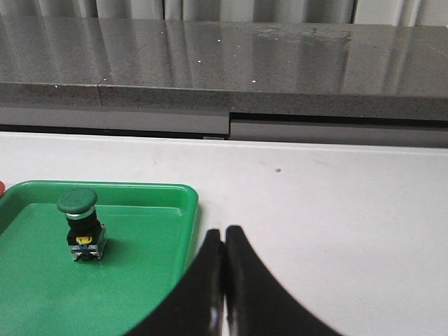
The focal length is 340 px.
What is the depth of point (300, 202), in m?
0.475
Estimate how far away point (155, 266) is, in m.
0.380
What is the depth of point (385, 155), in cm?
58.4
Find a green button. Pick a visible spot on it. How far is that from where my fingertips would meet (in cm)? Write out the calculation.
Where the fingertips would meet: at (230, 254), depth ≈ 11.7 cm
Green button: at (77, 201), depth ≈ 35.2 cm
Ahead = object depth - fingertip depth = 35.2 - 11.7 = 23.5 cm
Right of the fingertips ≈ -15.0 cm
Down from the fingertips ≈ 1.0 cm
Straight-line distance = sqrt(ahead^2 + right^2 + down^2) = sqrt(23.5^2 + (-15.0)^2 + 1.0^2) = 27.9 cm
